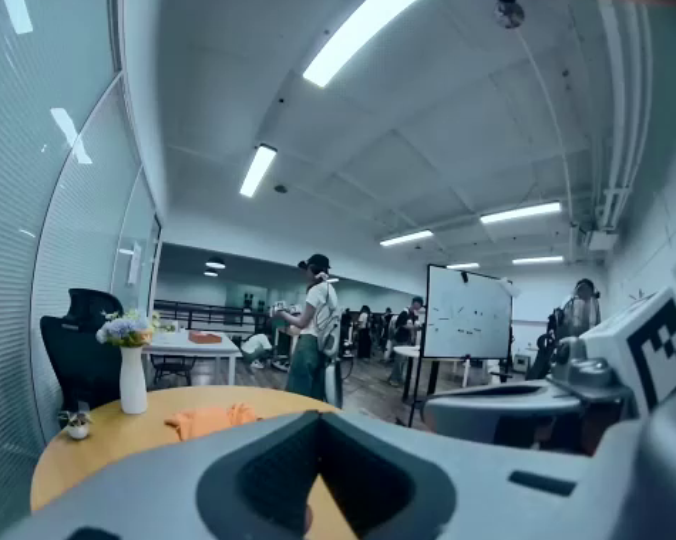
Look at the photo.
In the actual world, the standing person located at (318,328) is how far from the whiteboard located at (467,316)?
1.50 meters.
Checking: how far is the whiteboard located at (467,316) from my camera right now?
1.96 meters.
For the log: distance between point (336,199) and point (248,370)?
3.72 meters.
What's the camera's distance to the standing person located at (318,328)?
1.62 meters.
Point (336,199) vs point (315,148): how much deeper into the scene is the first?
1.30 meters.
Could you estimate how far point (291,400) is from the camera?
0.82 meters.
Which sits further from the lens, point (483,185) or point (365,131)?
Point (483,185).
